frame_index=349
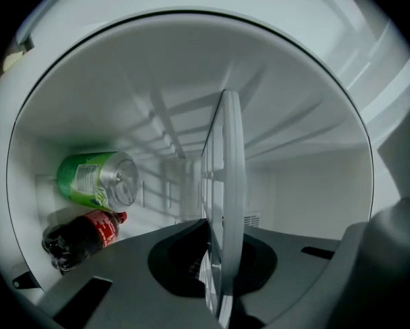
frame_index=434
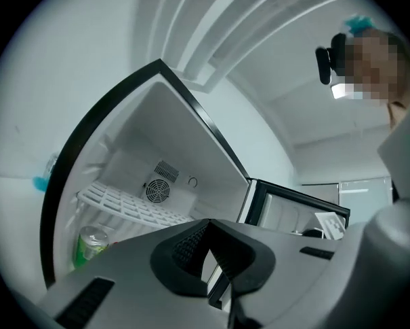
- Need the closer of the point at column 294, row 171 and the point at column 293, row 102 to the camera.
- That would be the point at column 293, row 102.
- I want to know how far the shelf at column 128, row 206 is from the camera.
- It's roughly 16.5 centimeters from the lens.
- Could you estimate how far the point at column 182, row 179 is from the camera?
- 38.9 centimeters or so.
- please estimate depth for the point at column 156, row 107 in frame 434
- 16.5 centimeters or so.
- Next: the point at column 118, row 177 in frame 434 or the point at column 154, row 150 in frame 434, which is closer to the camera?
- the point at column 118, row 177 in frame 434
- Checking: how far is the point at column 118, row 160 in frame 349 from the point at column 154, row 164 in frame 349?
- Somewhere around 12.9 centimeters.
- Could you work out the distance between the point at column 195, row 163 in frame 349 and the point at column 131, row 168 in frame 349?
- It comes to 13.2 centimeters.
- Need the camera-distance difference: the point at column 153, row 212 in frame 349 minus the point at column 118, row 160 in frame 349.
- 11.6 centimeters behind.
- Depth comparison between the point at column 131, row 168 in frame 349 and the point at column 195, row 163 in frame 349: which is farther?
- The point at column 195, row 163 in frame 349 is further.
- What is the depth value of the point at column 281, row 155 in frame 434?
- 147.2 centimeters.
